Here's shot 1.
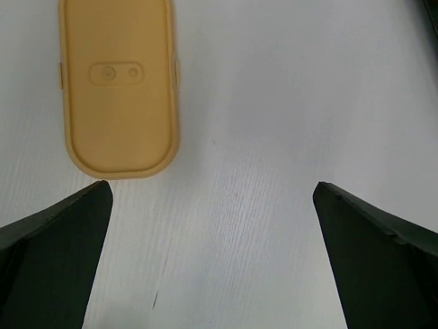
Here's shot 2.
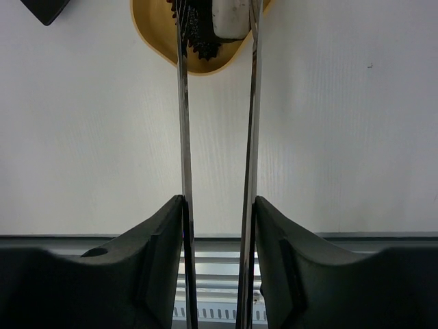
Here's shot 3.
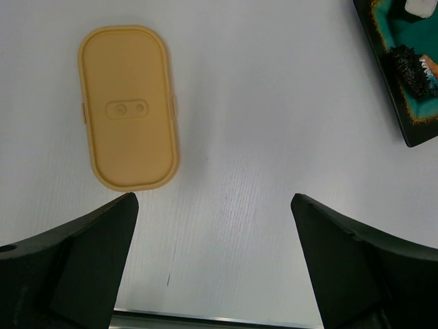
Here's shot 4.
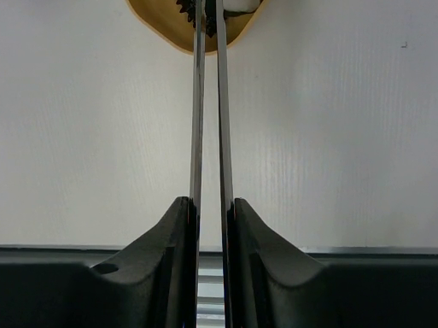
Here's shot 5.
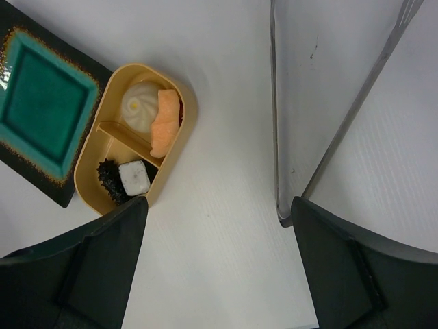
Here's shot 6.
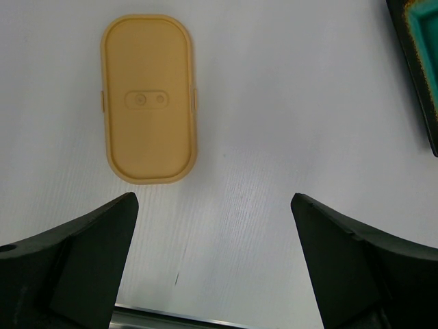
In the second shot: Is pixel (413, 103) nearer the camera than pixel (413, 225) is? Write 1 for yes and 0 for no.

1

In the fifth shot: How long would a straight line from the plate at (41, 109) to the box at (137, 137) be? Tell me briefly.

15.7 centimetres

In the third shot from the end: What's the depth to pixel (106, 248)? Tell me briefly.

Maybe 37.0 centimetres.

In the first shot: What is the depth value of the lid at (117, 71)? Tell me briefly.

Close to 30.8 centimetres.

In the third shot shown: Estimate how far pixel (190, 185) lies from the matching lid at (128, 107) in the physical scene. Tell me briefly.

11.4 centimetres or so.

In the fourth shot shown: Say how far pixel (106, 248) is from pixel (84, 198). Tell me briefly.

Just about 6.2 centimetres.

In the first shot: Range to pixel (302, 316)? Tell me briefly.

It's about 34.7 centimetres away.

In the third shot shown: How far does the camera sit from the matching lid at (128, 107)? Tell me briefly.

Roughly 30.3 centimetres from the viewpoint.

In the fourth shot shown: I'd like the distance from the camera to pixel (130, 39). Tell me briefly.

Roughly 28.8 centimetres.

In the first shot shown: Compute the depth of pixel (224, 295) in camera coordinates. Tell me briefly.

The depth is 33.6 centimetres.

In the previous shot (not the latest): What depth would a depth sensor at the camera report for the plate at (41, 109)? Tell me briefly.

The depth is 37.1 centimetres.

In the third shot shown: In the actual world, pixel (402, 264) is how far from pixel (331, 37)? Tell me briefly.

I'd say 34.1 centimetres.

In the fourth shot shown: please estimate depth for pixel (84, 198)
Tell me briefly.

Estimated at 35.1 centimetres.

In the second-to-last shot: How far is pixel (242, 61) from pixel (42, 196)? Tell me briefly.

That's roughly 36.1 centimetres.

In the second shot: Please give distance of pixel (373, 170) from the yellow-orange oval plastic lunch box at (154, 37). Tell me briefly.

Somewhere around 26.2 centimetres.

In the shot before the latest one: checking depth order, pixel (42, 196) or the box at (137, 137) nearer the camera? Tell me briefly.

That's the box at (137, 137).

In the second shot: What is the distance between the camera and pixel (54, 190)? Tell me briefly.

Pixel (54, 190) sits about 35.0 centimetres away.

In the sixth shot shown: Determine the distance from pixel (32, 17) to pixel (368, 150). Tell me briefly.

I'd say 41.2 centimetres.

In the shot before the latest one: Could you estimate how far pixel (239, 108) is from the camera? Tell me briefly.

Pixel (239, 108) sits about 30.3 centimetres away.

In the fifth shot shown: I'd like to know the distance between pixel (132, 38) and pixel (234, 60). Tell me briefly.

Best guess: 13.2 centimetres.

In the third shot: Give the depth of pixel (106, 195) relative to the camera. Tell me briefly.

It's 31.1 centimetres away.

